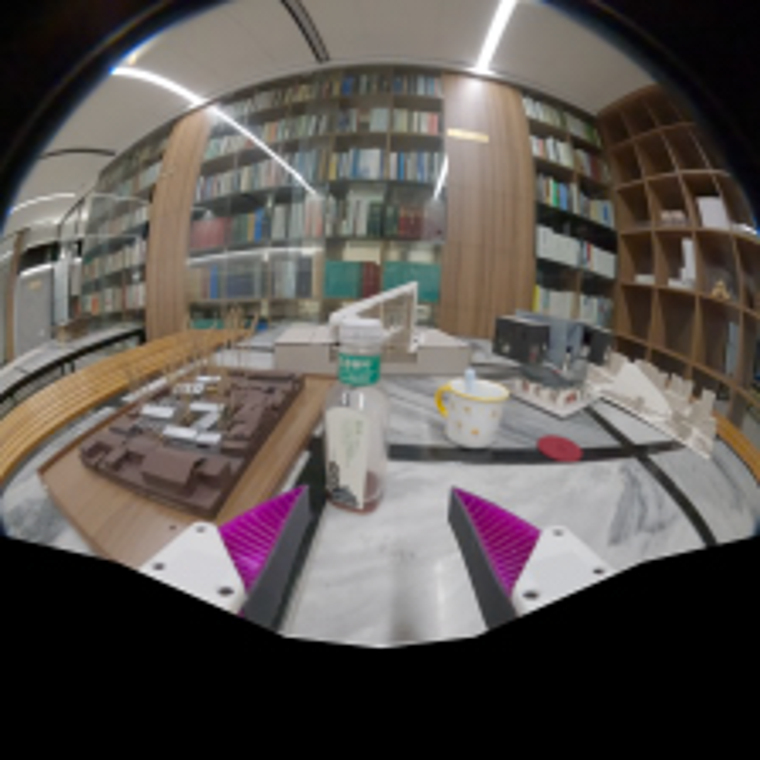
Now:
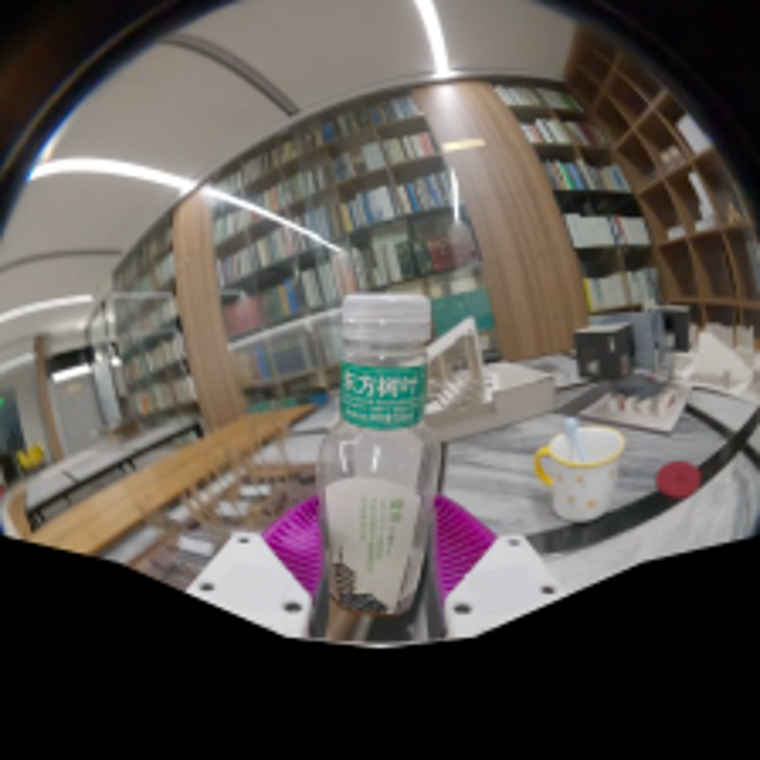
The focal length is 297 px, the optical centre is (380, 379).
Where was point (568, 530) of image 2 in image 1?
[454, 451]
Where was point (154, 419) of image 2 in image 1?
[100, 321]
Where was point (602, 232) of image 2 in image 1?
[569, 252]
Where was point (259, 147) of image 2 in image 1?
[278, 82]
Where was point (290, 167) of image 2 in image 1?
[298, 107]
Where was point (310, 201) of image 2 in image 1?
[305, 143]
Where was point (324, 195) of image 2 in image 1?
[320, 140]
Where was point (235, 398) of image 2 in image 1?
[180, 312]
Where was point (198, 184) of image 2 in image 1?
[208, 102]
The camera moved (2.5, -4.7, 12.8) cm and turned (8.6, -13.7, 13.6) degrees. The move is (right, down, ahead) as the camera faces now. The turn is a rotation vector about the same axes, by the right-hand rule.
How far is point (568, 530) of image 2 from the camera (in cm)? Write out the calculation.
Match in image 1: (454, 451)
Lens distortion: too large to triangulate
Depth by eye ≈ 26.3 cm
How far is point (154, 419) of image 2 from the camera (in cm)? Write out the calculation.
Match in image 1: (100, 321)
Lens distortion: too large to triangulate
Depth by eye ≈ 318.0 cm
